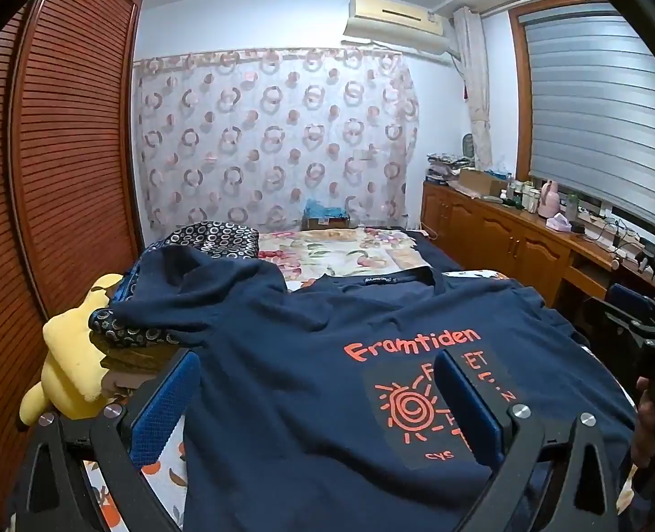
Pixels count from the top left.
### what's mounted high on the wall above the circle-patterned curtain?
an air conditioner

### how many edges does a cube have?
12 edges

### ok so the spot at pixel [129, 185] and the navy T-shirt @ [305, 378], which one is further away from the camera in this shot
spot at pixel [129, 185]

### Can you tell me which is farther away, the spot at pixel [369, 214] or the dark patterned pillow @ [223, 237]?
spot at pixel [369, 214]

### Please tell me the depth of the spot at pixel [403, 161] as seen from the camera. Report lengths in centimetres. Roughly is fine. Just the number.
210

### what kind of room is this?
It looks like a bedroom, with a bed in the middle and wooden cabinets along the right wall.

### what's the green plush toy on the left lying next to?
The plush toy on the left is yellow, not green, and it's next to a pile of folded fabric.

